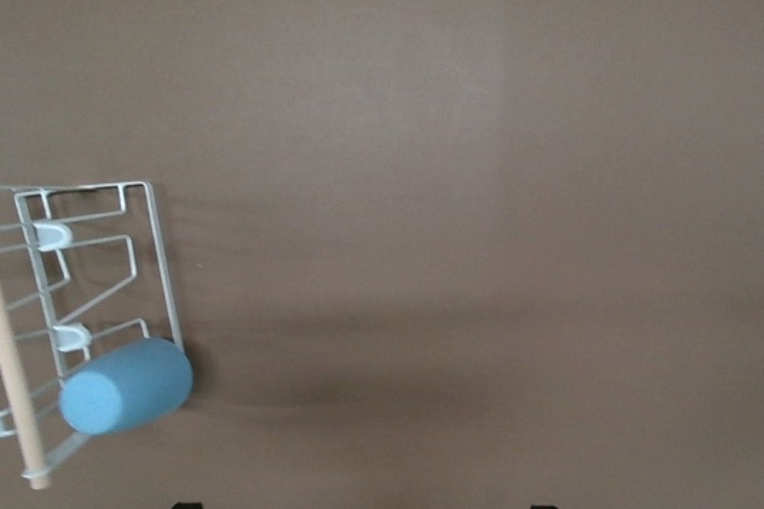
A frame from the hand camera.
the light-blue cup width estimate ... 2.7 in
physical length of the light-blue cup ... 5.2 in
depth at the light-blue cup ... 19.0 in
